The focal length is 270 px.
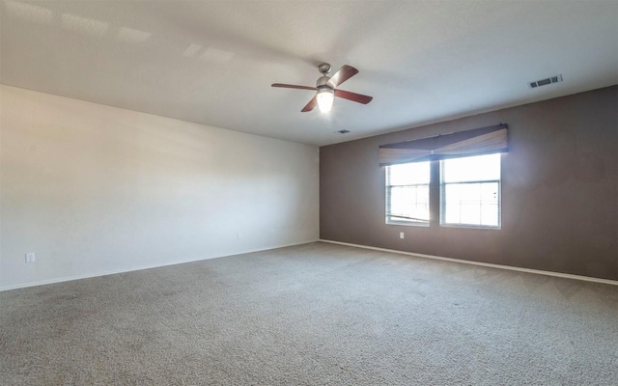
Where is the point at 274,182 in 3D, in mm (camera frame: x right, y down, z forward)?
(-790, -234, 6141)

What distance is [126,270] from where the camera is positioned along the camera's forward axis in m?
4.17

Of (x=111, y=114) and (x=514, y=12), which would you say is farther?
(x=111, y=114)

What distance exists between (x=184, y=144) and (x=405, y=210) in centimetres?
444

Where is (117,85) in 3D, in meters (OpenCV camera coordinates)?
(-2.41, -1.35, 3.35)

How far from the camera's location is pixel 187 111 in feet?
14.2

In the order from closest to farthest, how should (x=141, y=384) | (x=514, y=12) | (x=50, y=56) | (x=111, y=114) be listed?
1. (x=141, y=384)
2. (x=514, y=12)
3. (x=50, y=56)
4. (x=111, y=114)

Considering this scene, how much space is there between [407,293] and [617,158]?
322cm

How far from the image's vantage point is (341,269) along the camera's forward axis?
4.21 metres

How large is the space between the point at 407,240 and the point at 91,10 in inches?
214

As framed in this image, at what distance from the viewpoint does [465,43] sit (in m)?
2.49

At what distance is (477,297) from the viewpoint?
3.00m

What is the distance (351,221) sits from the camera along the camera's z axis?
20.7ft

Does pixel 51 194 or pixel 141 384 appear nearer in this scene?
pixel 141 384

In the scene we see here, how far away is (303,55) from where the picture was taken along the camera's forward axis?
265 cm

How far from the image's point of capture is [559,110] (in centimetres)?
378

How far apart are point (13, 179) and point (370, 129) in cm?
555

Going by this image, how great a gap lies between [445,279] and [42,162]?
5704 millimetres

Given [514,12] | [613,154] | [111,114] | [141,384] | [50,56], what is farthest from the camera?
[111,114]

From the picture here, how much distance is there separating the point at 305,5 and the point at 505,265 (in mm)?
4567

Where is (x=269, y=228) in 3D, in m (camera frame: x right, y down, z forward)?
(-0.88, 0.79, 6.00)

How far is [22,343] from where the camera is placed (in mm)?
2102

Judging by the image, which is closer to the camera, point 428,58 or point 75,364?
point 75,364
